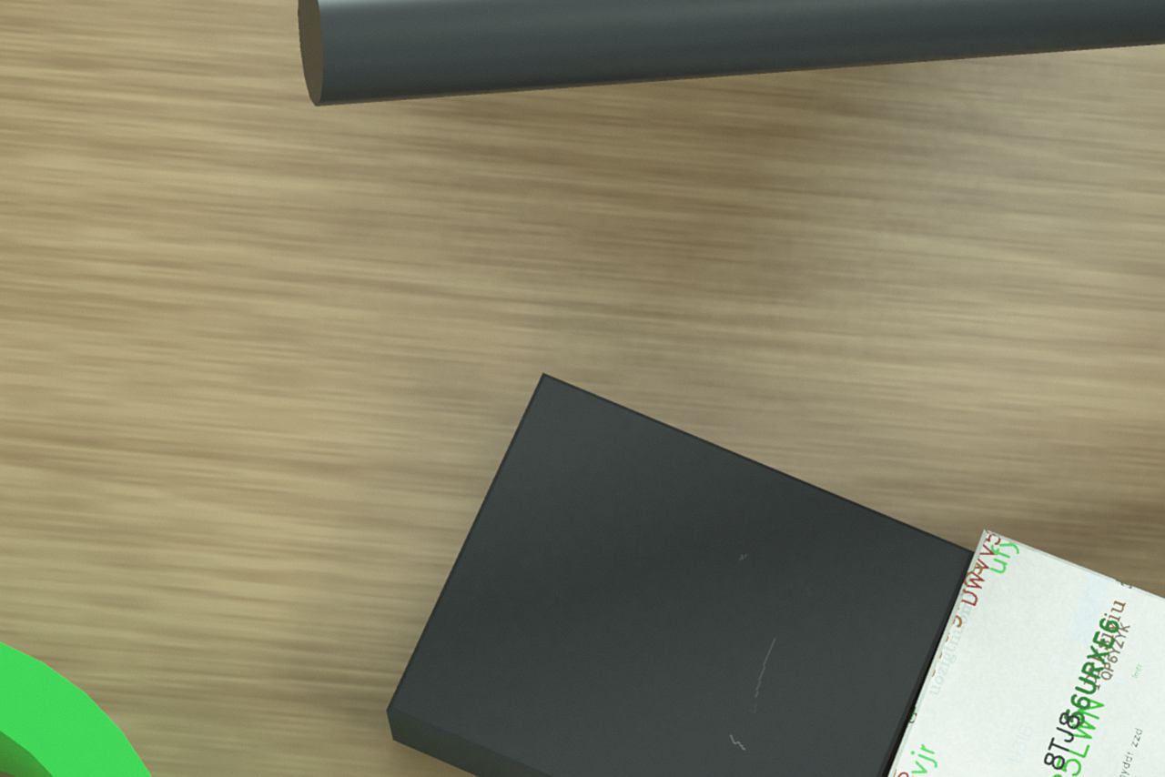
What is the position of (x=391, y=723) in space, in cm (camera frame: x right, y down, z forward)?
(-3.3, 5.9, 63.1)

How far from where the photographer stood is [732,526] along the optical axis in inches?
24.84

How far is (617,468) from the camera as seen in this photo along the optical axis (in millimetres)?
634

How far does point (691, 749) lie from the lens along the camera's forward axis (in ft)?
2.030

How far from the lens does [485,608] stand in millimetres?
627

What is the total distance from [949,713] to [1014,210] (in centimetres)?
10.8

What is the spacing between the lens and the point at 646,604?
62.7 centimetres

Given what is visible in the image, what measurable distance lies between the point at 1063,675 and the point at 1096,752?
0.014 metres

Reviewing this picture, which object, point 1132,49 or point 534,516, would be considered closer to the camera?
point 534,516

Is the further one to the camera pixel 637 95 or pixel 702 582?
pixel 637 95

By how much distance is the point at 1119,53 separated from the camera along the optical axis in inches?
27.02

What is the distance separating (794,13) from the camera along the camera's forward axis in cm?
54.7

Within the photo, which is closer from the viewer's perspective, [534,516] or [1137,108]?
[534,516]

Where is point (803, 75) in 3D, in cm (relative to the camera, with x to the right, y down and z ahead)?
(4.2, -6.0, 68.5)

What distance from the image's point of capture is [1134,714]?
0.618 meters

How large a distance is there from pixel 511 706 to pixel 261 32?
0.486ft

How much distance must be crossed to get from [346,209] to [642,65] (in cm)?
14.2

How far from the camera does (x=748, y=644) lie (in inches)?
24.58

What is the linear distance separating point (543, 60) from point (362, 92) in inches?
1.09

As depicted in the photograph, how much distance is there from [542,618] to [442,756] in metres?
0.034

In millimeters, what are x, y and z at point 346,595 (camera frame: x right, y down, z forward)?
(-43, 38, 653)
